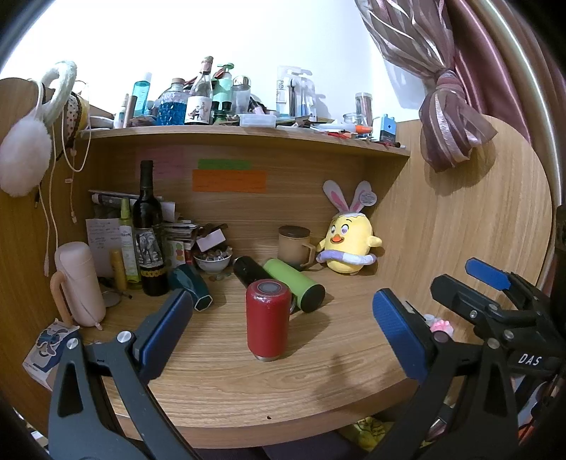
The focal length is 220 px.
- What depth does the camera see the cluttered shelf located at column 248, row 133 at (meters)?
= 0.365
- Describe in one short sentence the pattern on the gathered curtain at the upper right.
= The gathered curtain has stripes in shades of purple-grey.
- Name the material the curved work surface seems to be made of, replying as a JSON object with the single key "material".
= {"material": "wood"}
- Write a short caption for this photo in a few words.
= Robot gripper facing a cluttered desk
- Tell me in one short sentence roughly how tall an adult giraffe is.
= An adult giraffe is roughly 4.5 to 5.5 metres tall.
